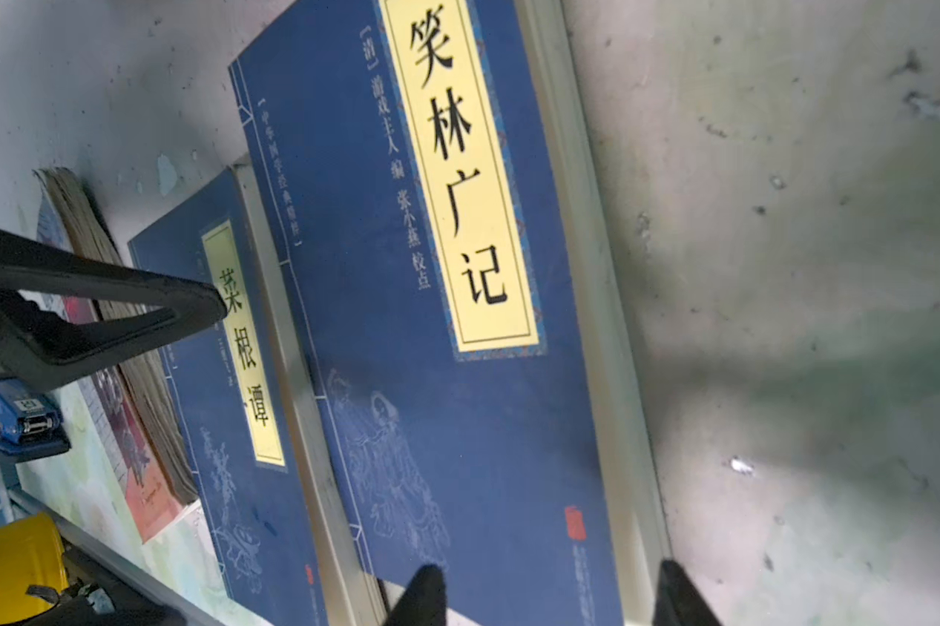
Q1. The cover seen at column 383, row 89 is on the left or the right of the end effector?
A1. left

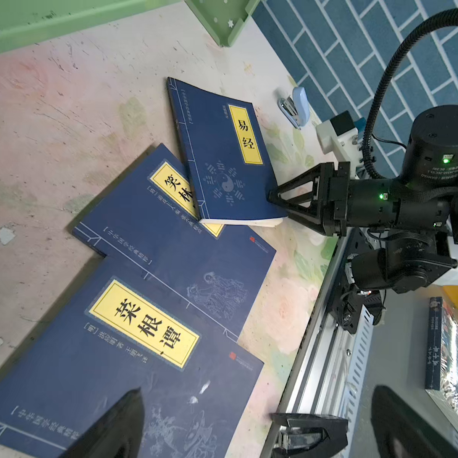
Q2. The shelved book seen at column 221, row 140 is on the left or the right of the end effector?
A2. left

